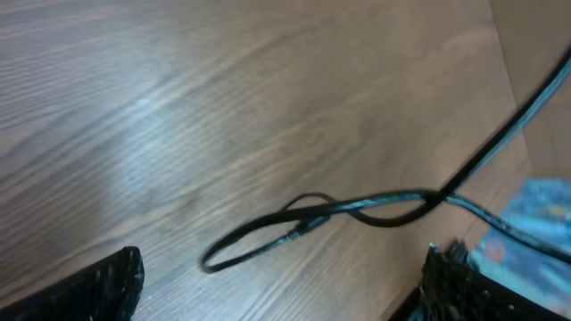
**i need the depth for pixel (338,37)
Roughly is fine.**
It's 45cm away.

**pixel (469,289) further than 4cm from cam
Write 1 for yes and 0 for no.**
1

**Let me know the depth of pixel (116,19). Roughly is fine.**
Maybe 29cm.

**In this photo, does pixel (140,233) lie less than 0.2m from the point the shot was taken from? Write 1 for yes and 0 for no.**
0

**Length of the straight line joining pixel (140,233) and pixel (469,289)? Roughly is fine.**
Looks like 31cm.

